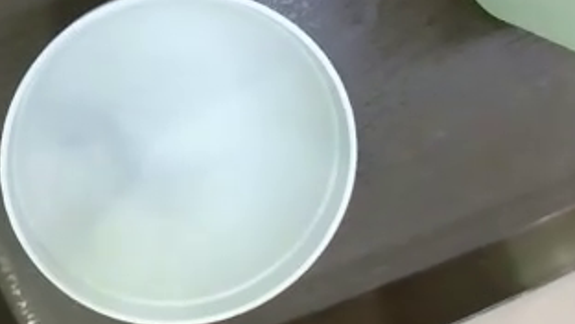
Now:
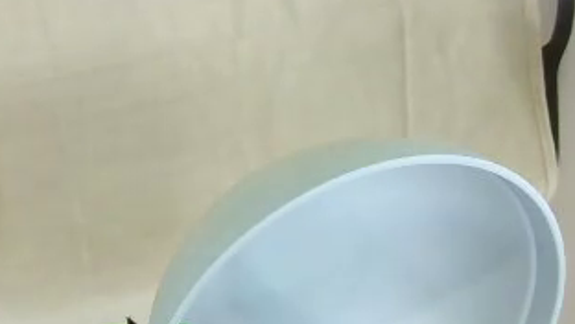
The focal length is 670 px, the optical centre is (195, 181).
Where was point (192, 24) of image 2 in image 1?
hidden
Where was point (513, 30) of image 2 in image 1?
out of view
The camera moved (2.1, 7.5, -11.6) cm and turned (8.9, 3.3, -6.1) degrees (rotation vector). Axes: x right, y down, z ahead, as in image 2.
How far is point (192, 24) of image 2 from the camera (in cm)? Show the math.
In image 1: hidden, so can't triangulate
Depth ~ 37.3 cm
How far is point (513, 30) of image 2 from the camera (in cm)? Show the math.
In image 1: out of view, so can't triangulate
Depth ~ 40.4 cm
